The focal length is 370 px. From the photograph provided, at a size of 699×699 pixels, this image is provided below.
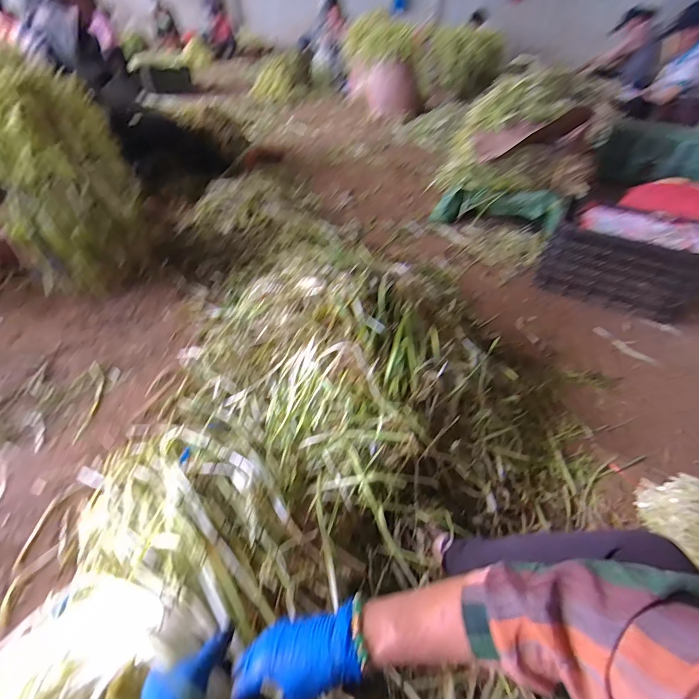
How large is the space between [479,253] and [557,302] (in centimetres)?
42.4

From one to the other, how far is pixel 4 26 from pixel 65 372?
148.8cm

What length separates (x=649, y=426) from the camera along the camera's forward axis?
1.05 metres

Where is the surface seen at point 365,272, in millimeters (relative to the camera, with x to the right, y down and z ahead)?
(43, -201, 953)

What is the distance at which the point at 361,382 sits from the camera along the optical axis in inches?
32.16

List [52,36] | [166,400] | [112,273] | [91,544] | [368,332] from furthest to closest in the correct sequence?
1. [52,36]
2. [112,273]
3. [166,400]
4. [368,332]
5. [91,544]

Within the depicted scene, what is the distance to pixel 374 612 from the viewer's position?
0.35 metres

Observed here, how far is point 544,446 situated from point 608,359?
0.55 m

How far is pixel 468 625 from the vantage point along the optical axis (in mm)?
311

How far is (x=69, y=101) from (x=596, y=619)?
5.188 ft

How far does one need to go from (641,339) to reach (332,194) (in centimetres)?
150.0

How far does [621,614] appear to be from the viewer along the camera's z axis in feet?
0.84

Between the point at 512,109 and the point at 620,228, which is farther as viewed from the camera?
the point at 512,109

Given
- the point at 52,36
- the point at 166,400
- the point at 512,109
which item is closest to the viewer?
the point at 166,400

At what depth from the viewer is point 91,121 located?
1150mm

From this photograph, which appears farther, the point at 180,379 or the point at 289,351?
the point at 180,379

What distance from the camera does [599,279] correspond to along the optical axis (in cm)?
138.0

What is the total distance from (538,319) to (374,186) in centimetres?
135.9

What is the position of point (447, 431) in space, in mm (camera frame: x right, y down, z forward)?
(228, 193, 858)

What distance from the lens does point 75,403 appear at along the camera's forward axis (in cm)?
98.7

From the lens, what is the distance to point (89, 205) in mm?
1150

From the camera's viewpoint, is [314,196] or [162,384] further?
[314,196]

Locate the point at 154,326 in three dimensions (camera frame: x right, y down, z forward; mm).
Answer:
(-644, -74, 1211)
